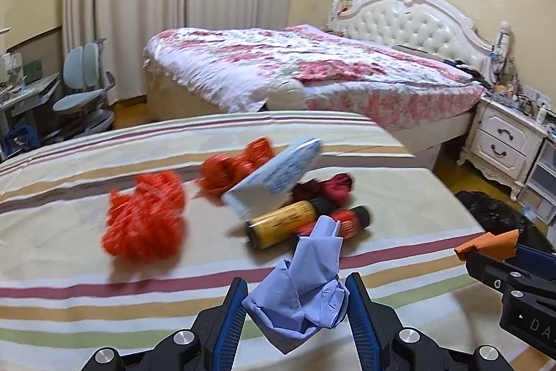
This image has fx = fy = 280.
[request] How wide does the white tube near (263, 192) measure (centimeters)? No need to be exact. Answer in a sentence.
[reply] The true width of the white tube near (263, 192) is 3 centimeters.
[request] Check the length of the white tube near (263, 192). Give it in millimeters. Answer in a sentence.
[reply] The longest side of the white tube near (263, 192) is approximately 88 millimeters.
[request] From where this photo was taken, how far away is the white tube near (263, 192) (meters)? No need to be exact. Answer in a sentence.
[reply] The distance between the lens and the white tube near (263, 192) is 0.22 meters.
